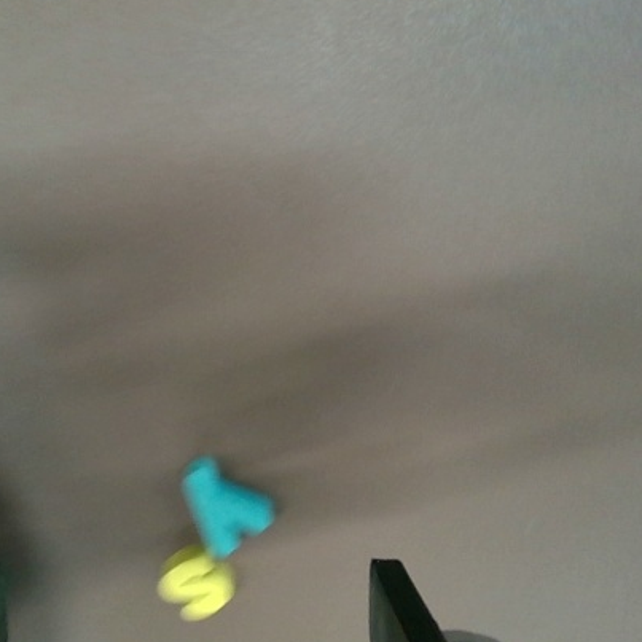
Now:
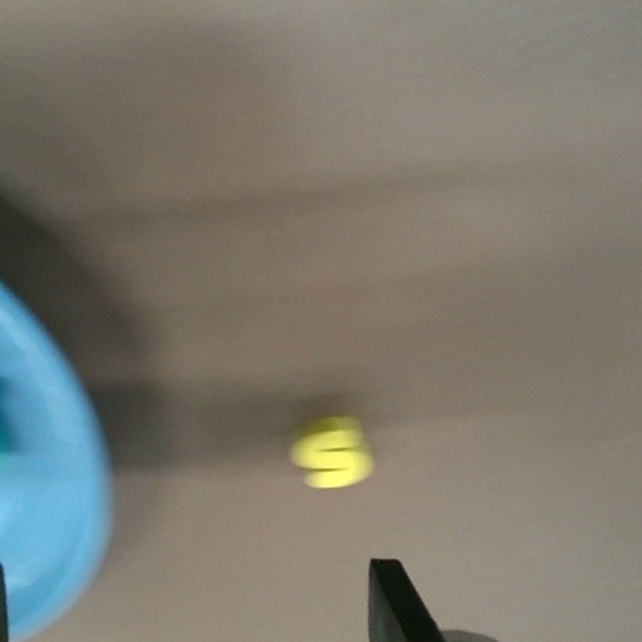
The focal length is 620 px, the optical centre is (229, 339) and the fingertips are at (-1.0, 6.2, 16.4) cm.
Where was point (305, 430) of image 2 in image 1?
[172, 562]
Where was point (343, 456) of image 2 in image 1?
[205, 583]
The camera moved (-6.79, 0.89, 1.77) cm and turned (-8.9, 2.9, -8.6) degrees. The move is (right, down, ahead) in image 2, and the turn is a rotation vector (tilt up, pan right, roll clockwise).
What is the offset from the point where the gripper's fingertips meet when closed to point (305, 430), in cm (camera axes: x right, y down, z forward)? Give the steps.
In image 1: (172, 562)
Lens distortion: small
Without the rotation = (172, 562) rotated by (8.9, -2.9, 8.6) degrees = (119, 447)
Parallax in x = 119 - 305 = -186 px
Pixels from centre = 119 - 229 = -110 px
Depth = (focal length · move right - pixels from centre · move ahead) / parallax = (620 · (-6.79) - (-110) · 1.77) / (-186) = (-4209.8 - (-194.7)) / (-186) = -4015.1 / (-186) = 21.6 cm
Right of the camera = (x - centre x) · depth / focal length = (305 - 229) · 21.6 / 620 = 2.6 cm
Down from the camera = (y - centre y) · depth / focal length = (430 - 339) · 21.6 / 620 = 3.2 cm
From the fingertips = (right, down, depth) - fingertips = (2.6, 3.2, 21.6) - (-1.0, 6.2, 16.4) = (3.6, -3.0, 5.2) cm
Is that point where the fingertips would close? no
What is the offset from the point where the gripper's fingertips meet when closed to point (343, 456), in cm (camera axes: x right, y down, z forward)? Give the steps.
In image 1: (205, 583)
Lens distortion: small
Without the rotation = (205, 583) rotated by (8.9, -2.9, 8.6) degrees = (148, 470)
Parallax in x = 148 - 343 = -195 px
Pixels from centre = 148 - 229 = -81 px
Depth = (focal length · move right - pixels from centre · move ahead) / parallax = (620 · (-6.79) - (-81) · 1.77) / (-195) = (-4209.8 - (-143.37)) / (-195) = -4066.43 / (-195) = 20.9 cm
Right of the camera = (x - centre x) · depth / focal length = (343 - 229) · 20.9 / 620 = 3.8 cm
Down from the camera = (y - centre y) · depth / focal length = (456 - 339) · 20.9 / 620 = 3.9 cm
From the fingertips = (right, down, depth) - fingertips = (3.8, 3.9, 20.9) - (-1.0, 6.2, 16.4) = (4.8, -2.3, 4.5) cm
Is that point where the fingertips would close? no
